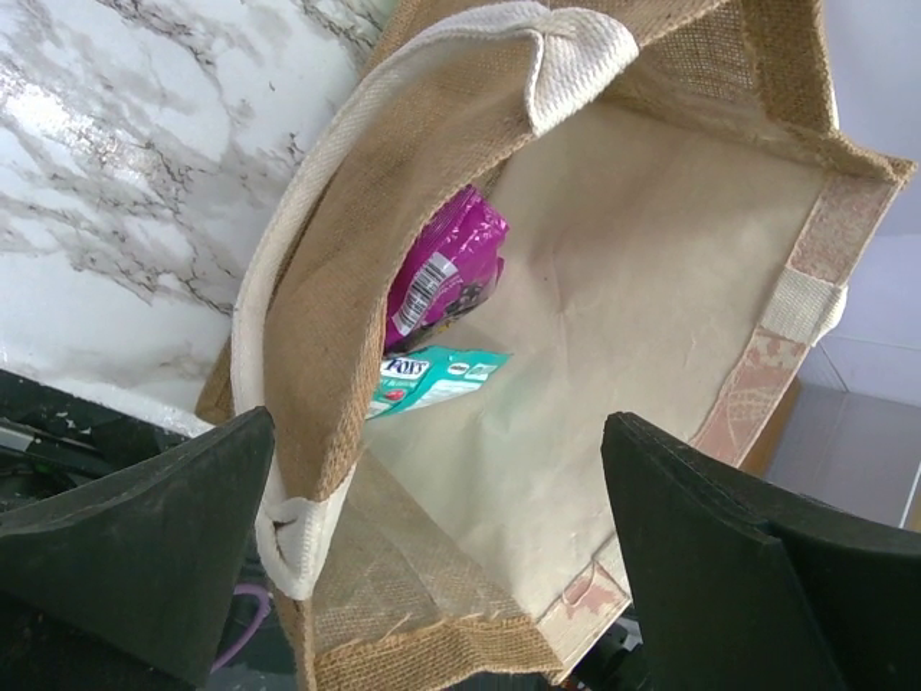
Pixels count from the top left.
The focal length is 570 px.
> At a constant speed, which of the purple snack pouch at (452, 267) or the twisted bag handle at (583, 46) would the camera reach sooner if heading straight for it?
A. the twisted bag handle
B. the purple snack pouch
A.
> If an outpainting tool extended the scene outward past the twisted bag handle at (583, 46), away from the teal packet at (423, 377), which border would grow, right or left?
A. left
B. right
B.
> In the camera image, which way does the gripper travel when it goes straight from the twisted bag handle at (583, 46) over to the teal packet at (423, 377): right or left?
A. left
B. right
A.
> Trimming the image from the bottom edge upward, which of the teal packet at (423, 377) or the twisted bag handle at (583, 46) stays visible longer?
A. the twisted bag handle
B. the teal packet
A.
